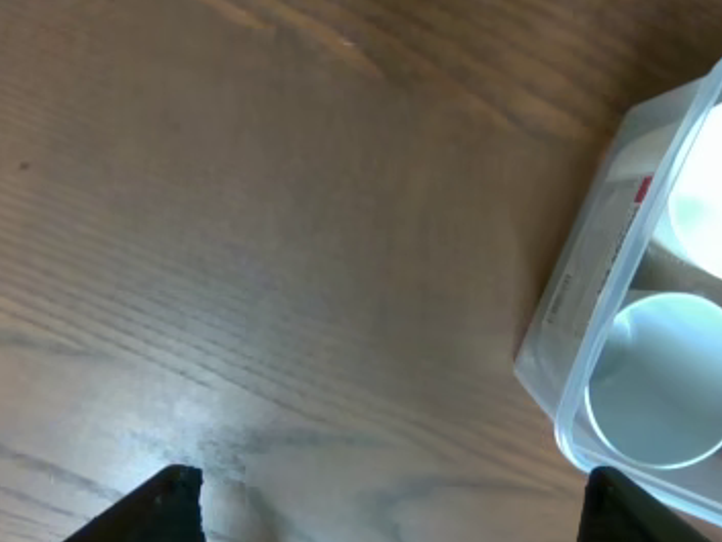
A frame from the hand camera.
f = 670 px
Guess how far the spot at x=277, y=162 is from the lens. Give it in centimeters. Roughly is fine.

34 cm.

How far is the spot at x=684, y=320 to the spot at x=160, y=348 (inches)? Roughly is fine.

10 in.

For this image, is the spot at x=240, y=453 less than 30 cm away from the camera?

No.

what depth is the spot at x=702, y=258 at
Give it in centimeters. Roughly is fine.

28 cm.

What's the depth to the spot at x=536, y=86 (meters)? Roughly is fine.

0.35 m.

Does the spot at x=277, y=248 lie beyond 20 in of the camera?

No.

